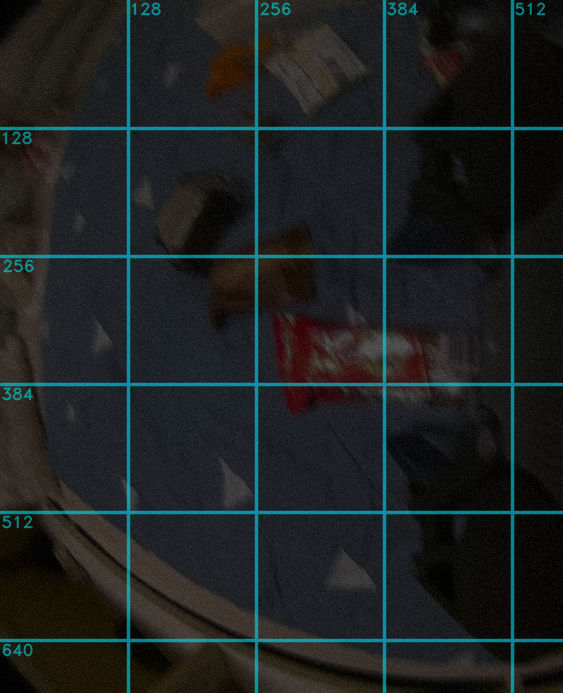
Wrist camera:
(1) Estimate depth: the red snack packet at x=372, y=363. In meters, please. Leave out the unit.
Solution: 0.157
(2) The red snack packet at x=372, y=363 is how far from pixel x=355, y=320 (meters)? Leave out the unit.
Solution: 0.040
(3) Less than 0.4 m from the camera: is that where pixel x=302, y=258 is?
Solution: yes
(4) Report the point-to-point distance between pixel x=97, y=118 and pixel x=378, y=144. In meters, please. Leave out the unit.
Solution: 0.461
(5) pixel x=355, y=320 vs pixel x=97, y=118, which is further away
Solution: pixel x=97, y=118
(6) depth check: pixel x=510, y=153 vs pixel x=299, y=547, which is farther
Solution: pixel x=299, y=547
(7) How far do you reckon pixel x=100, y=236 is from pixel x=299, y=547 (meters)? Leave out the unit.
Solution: 0.390
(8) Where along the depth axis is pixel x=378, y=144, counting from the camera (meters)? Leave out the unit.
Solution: 0.183
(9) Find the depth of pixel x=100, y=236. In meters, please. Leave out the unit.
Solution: 0.312
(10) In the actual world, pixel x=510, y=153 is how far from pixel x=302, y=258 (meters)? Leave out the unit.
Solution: 0.165
